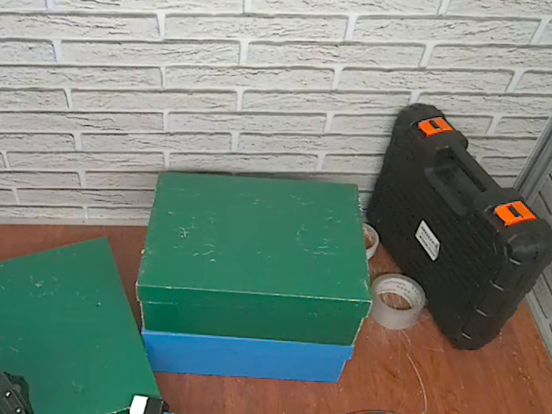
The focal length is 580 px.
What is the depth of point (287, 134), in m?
1.116
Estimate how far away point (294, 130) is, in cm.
110.7
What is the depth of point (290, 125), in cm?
109.9
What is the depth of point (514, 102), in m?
1.055
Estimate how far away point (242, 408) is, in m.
0.970
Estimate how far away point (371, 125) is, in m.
1.093
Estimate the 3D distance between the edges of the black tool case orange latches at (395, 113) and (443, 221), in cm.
22.1
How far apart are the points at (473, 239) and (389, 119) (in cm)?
30.0
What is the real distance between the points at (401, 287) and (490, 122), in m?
0.353
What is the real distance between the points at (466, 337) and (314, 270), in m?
0.336
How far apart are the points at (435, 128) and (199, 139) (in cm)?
42.5
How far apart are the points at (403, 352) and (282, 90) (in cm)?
51.8
